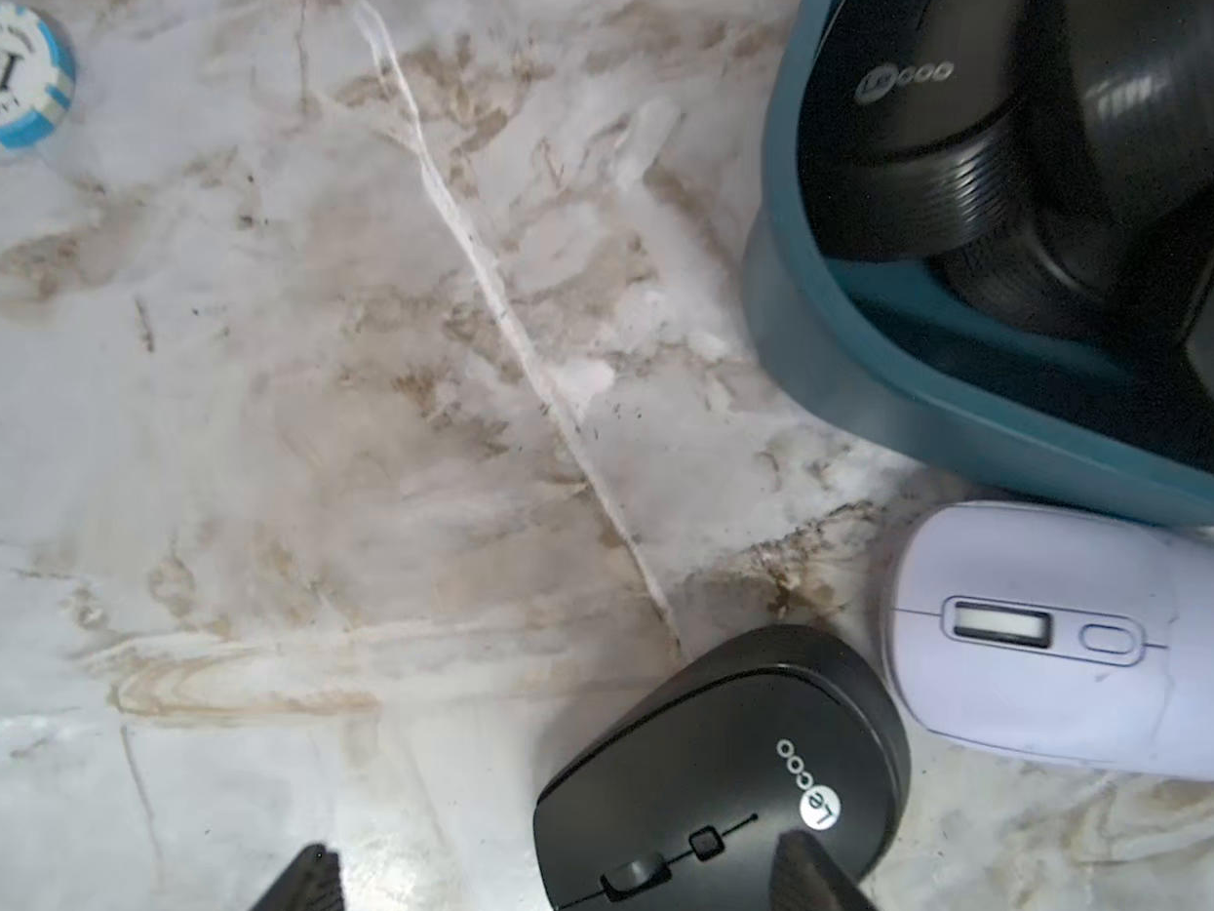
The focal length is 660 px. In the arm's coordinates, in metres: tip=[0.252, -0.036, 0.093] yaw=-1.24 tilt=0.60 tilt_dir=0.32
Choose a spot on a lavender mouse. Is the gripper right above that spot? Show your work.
Lavender mouse: pixel (1100, 646)
Spot straight below the gripper: (544, 740)
Offset right in the picture ≈ 0.124 m
Offset up in the picture ≈ 0.026 m
Picture right, in the arm's axes = (cos(yaw), sin(yaw)) = (cos(-1.24), sin(-1.24)) = (0.325, -0.946)
Picture up, in the arm's axes = (-sin(yaw), cos(yaw)) = (0.946, 0.325)
Move = offset right × picture right + offset up × picture up = 0.124 × (0.325, -0.946) + 0.026 × (0.946, 0.325) = (0.065, -0.109) m
Goal = tip + move = (0.252, -0.036) + (0.065, -0.109) = (0.317, -0.145) m
Distance to move = √(0.065² + (-0.109)²) = 0.127 m
Lined up (within 0.02 m)? 0.127 ≥ 0.02, so no
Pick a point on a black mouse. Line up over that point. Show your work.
Black mouse: pixel (714, 809)
Spot straight below the gripper: (544, 740)
Offset right in the picture ≈ 0.039 m
Offset up in the picture ≈ -0.008 m
Picture right, in the arm's axes = (cos(yaw), sin(yaw)) = (cos(-1.24), sin(-1.24)) = (0.325, -0.946)
Picture up, in the arm's axes = (-sin(yaw), cos(yaw)) = (0.946, 0.325)
Move = offset right × picture right + offset up × picture up = 0.039 × (0.325, -0.946) + (-0.008) × (0.946, 0.325) = (0.005, -0.039) m
Goal = tip + move = (0.252, -0.036) + (0.005, -0.039) = (0.257, -0.075) m
Distance to move = √(0.005² + (-0.039)²) = 0.039 m
Already lined up (within 0.02 m)? 0.039 ≥ 0.02, so no
